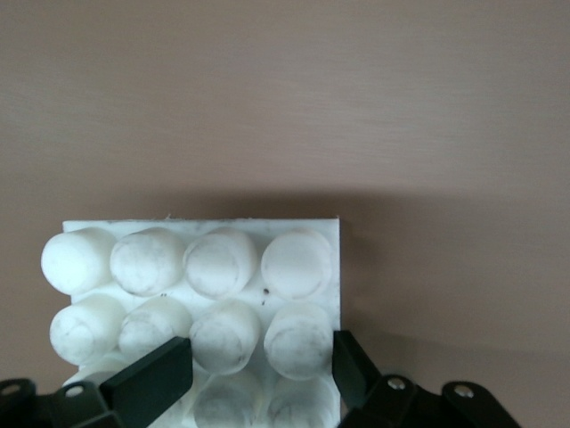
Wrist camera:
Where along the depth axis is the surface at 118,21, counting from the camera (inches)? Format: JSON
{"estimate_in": 6.0}
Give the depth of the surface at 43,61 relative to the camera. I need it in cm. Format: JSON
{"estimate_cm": 15.9}
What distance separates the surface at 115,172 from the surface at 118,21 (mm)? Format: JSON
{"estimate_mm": 67}
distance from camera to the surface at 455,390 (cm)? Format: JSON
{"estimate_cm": 10.3}
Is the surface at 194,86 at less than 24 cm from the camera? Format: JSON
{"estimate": true}
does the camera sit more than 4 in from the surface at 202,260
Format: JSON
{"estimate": true}
